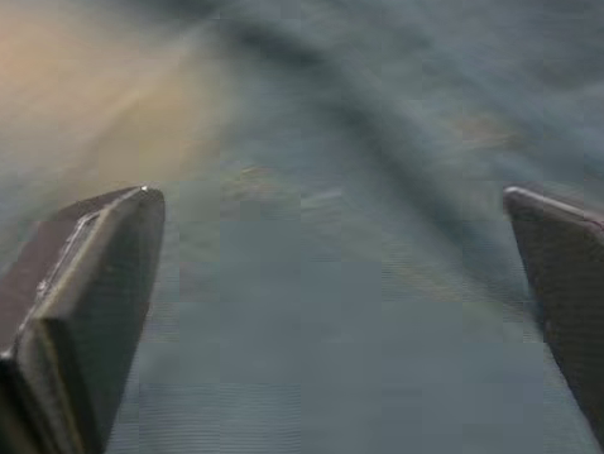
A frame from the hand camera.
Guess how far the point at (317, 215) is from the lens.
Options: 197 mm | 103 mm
197 mm
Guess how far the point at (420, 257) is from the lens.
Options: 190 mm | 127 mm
190 mm
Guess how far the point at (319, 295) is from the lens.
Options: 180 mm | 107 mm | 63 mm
180 mm
